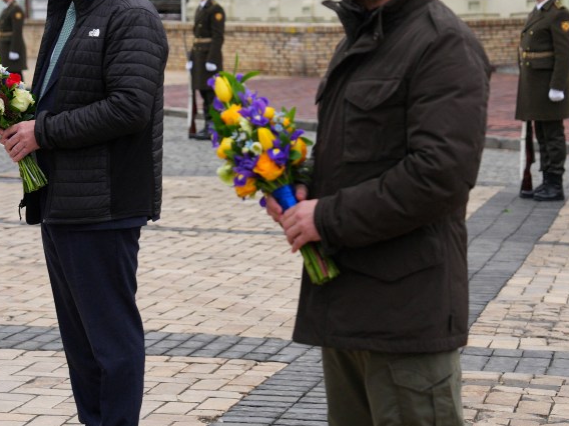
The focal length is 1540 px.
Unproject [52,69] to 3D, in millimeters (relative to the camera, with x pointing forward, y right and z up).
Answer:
(5075, -766, 475)

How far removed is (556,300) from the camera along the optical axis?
8.61 metres

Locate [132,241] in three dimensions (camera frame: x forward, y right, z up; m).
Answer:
(5.12, -0.50, -0.10)

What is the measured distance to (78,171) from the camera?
4.98 meters

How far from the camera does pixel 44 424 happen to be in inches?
234

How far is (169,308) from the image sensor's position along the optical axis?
27.2 feet

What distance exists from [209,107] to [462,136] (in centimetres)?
84

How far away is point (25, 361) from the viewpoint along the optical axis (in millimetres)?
6979

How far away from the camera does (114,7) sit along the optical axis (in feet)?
16.2

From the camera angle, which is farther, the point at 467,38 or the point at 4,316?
the point at 4,316

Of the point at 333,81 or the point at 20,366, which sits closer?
the point at 333,81

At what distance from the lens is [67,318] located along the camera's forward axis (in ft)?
17.1

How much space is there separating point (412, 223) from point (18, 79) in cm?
197

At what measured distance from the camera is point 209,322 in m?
7.92

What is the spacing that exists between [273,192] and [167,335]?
3.85m

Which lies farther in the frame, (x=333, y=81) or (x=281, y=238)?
(x=281, y=238)

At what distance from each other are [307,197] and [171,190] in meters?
9.88

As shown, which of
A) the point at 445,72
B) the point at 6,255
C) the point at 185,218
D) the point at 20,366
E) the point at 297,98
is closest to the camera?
the point at 445,72

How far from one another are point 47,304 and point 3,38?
50.2 ft

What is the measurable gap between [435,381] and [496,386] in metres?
2.86

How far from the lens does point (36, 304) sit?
838 cm

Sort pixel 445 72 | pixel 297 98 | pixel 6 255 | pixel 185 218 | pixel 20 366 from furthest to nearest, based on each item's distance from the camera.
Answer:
pixel 297 98 > pixel 185 218 > pixel 6 255 > pixel 20 366 > pixel 445 72

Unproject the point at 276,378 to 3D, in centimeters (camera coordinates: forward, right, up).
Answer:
(665, -3, -71)
